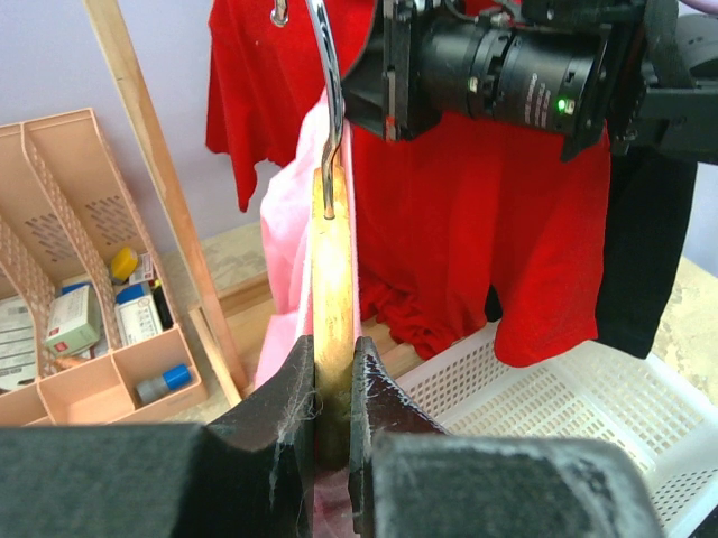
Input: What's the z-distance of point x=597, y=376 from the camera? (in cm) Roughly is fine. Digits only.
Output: 57
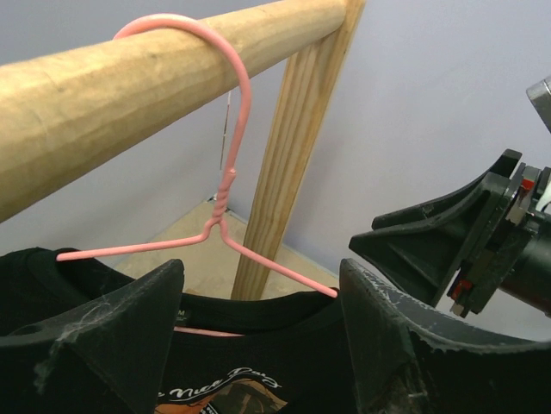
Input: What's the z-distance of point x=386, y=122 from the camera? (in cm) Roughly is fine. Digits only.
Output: 61
